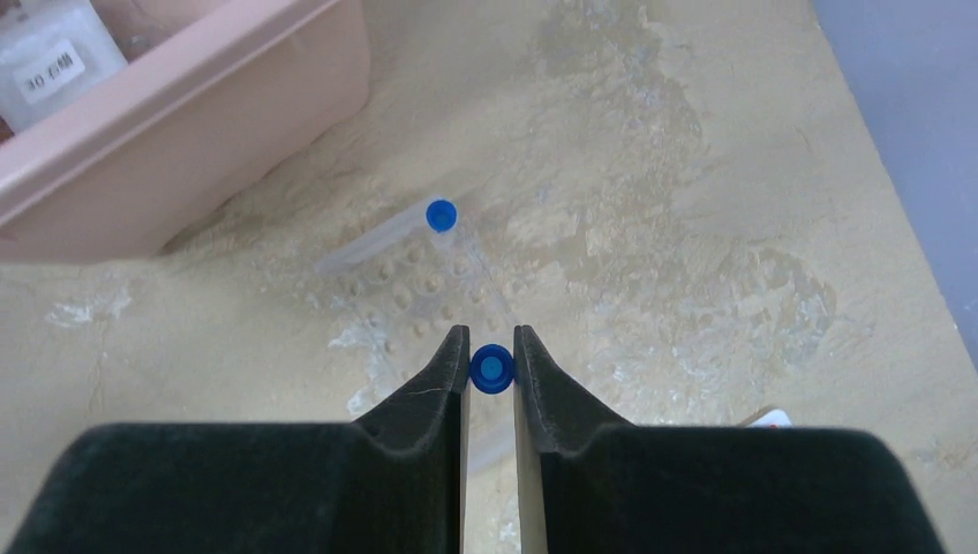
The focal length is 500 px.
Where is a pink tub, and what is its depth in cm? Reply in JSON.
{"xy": [120, 170], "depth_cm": 17.4}
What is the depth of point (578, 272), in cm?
30.0
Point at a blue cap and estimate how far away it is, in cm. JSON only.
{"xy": [490, 368], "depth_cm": 12.8}
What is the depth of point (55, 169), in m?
0.15
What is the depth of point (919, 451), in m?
0.31
